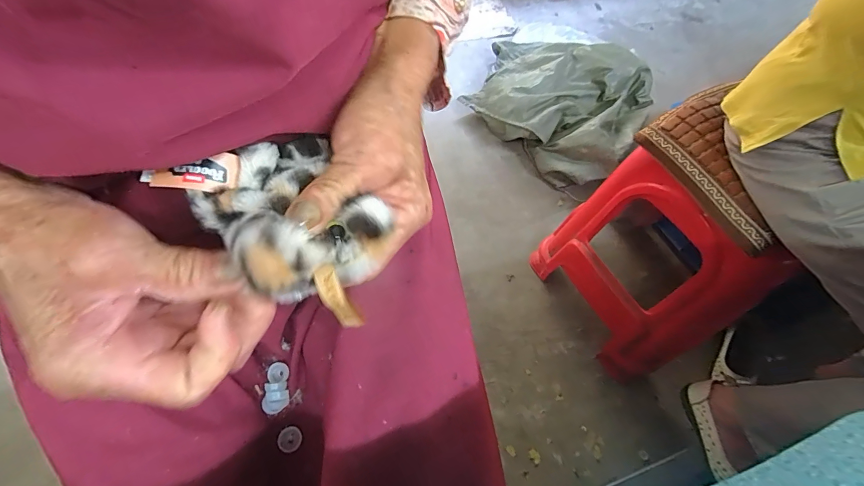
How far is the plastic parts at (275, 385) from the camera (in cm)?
29.2
